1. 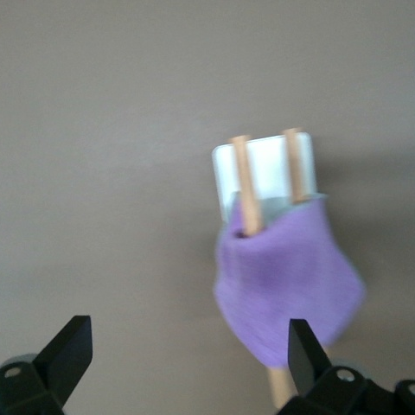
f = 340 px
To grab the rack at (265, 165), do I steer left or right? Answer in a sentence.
I'd say right.
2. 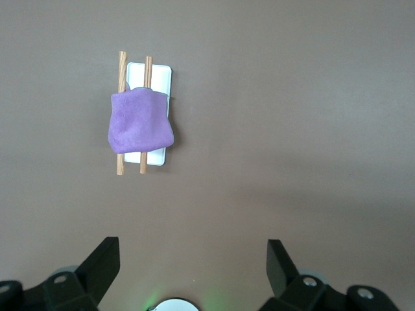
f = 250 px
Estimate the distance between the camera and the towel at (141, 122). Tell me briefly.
Maybe 50.3 cm.
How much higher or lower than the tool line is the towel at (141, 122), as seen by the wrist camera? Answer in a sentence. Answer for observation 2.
Move 10.4 cm up.
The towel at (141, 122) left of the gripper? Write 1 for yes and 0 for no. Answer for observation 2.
1
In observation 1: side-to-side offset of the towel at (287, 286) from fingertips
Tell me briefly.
For the towel at (287, 286): 7.3 cm right.
